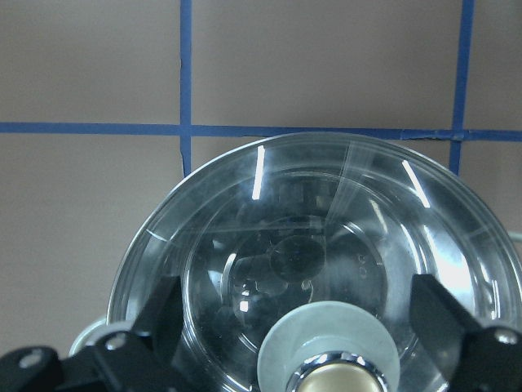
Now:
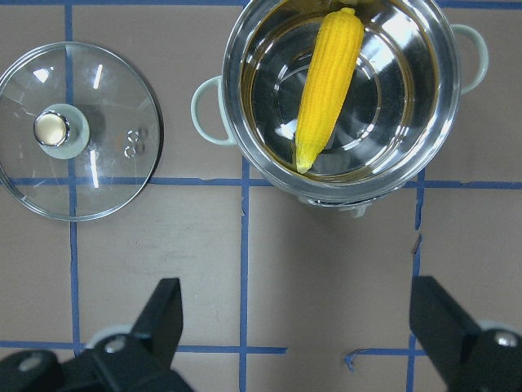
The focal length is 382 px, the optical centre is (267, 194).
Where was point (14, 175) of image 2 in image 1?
out of view
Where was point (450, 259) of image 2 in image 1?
out of view
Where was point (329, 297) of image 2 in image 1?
out of view
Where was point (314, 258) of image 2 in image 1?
out of view
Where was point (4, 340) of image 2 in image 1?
out of view
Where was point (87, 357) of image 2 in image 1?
on the gripper
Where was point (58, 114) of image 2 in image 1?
out of view
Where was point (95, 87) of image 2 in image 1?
out of view
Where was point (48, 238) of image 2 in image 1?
out of view
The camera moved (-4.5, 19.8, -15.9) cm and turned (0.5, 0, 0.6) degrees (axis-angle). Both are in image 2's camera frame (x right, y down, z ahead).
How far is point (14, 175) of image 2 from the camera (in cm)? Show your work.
Same point in image 1: out of view, so can't triangulate
Estimated depth ≈ 52.2 cm
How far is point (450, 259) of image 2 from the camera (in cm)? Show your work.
Same point in image 1: out of view, so can't triangulate
Estimated depth ≈ 52.6 cm
